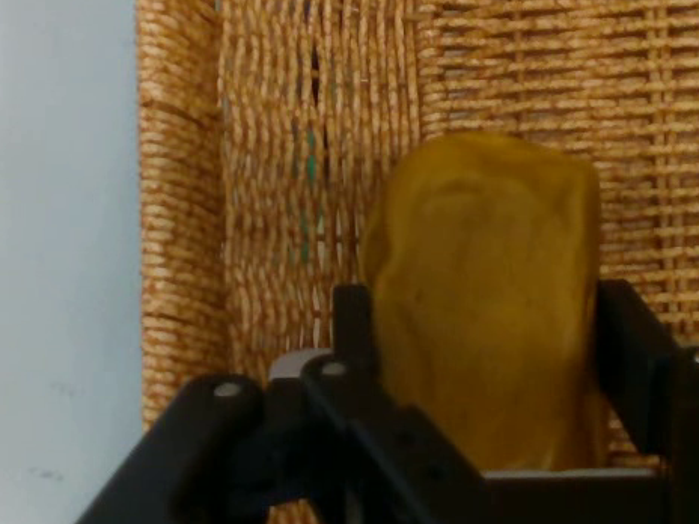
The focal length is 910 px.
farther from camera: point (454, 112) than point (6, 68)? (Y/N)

N

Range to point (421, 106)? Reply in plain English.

In camera coordinates, point (421, 106) has a depth of 0.235 m.

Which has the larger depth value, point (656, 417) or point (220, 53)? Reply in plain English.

In terms of distance to the camera, between point (656, 417) and point (220, 53) the larger belongs to point (220, 53).

